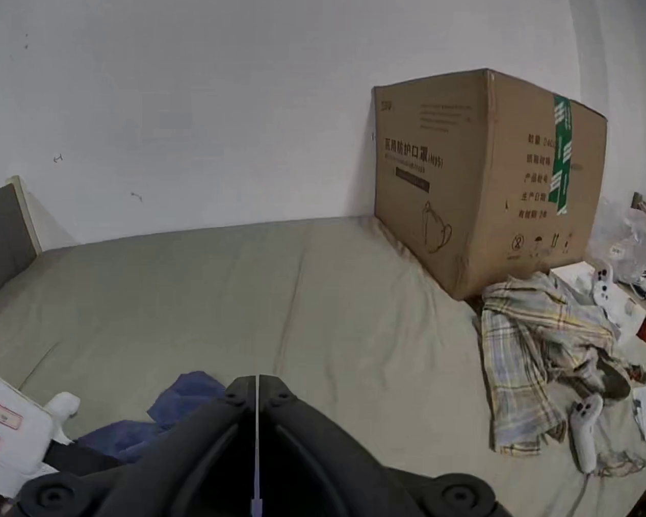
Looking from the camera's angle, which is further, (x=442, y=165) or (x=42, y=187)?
(x=42, y=187)

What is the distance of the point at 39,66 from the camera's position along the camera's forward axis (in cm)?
57.0

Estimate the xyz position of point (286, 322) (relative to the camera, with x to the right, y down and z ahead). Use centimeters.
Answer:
(-7.0, 12.8, 56.2)

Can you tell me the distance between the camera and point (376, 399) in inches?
15.98

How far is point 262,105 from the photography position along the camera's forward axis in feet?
2.95

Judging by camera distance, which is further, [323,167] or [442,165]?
[323,167]

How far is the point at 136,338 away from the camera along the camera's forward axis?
0.48m

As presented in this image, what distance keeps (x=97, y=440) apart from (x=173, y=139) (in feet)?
3.12

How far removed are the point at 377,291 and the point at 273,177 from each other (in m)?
0.60

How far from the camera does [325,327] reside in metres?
0.55

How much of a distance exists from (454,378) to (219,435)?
0.47 meters

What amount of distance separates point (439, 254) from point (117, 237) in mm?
1170

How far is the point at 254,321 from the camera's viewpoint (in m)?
0.56

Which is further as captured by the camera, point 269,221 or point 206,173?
point 269,221

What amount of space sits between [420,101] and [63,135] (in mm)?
1258

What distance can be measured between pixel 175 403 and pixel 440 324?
20.02 inches

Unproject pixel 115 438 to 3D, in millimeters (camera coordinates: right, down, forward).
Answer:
(-278, 263, 284)

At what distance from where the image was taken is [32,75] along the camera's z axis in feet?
1.89

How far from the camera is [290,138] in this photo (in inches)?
38.34

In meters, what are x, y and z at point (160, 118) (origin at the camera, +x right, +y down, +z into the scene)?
(-0.548, -0.506, 0.832)

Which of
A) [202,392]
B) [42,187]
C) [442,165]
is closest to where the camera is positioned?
[202,392]

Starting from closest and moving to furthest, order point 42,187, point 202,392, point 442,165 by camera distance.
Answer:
point 202,392 → point 442,165 → point 42,187

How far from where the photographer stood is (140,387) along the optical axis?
1.247ft
